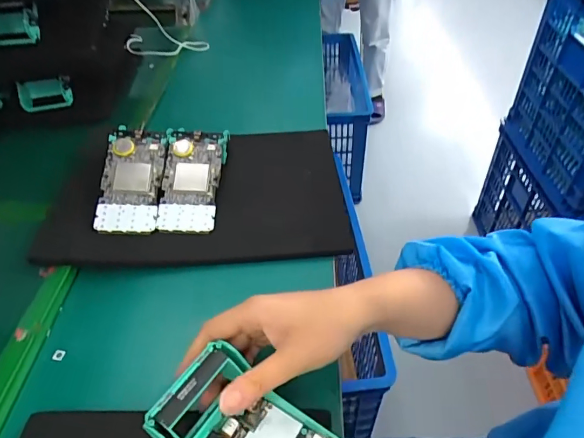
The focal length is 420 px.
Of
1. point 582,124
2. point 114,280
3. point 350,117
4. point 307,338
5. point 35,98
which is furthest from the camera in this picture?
point 350,117

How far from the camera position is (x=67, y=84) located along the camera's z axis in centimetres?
64.6

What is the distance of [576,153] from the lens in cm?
94.3

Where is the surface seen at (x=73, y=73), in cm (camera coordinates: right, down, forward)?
(-32.7, -21.9, 64.5)

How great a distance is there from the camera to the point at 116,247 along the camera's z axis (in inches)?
18.31

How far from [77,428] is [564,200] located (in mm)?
1075

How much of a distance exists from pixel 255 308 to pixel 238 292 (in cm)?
15.8

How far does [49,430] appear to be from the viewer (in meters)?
0.340

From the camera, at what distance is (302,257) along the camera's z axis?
1.545ft

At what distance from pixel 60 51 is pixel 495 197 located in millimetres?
1291

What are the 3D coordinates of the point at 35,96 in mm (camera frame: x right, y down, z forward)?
(-385, -184, 648)

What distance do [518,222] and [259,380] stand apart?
1.142 metres

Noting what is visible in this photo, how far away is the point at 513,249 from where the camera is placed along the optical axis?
37.1 cm

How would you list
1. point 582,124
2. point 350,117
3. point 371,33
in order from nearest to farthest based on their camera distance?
point 582,124 → point 350,117 → point 371,33

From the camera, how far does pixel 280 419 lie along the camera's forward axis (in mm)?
327

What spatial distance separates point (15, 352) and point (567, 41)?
1.212m

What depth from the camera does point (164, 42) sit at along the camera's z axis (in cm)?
85.1

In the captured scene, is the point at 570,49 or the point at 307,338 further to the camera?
the point at 570,49

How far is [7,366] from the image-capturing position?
1.230 ft

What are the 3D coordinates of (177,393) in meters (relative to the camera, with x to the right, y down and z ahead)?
(-0.079, 0.120, 0.290)

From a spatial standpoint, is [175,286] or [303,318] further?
[175,286]

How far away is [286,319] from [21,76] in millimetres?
577

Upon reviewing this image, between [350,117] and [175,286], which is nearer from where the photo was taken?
[175,286]
